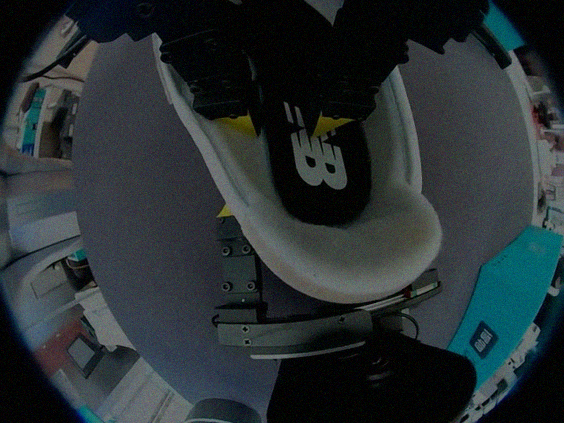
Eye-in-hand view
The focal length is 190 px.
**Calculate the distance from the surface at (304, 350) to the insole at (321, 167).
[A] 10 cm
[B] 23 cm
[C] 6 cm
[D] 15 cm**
A

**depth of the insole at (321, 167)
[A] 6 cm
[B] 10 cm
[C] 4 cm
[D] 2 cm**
B

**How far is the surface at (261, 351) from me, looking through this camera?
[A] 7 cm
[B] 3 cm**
A

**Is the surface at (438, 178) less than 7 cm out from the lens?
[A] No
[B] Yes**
A

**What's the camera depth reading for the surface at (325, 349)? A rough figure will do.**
7 cm

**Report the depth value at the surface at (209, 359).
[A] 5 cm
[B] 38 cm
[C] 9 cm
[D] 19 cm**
D

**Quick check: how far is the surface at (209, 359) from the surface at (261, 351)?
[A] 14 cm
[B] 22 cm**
B

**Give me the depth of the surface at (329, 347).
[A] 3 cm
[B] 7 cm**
B

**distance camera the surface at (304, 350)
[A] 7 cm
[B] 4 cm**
A

